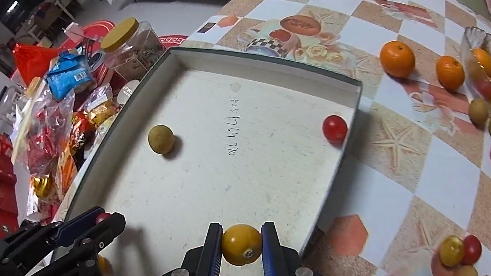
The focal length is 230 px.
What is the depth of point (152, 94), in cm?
23.7
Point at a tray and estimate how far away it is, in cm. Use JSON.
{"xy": [246, 160], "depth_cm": 18.9}
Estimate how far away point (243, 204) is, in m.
0.176
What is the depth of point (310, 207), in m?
0.163
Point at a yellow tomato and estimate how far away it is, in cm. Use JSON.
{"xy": [241, 243], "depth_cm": 10.6}
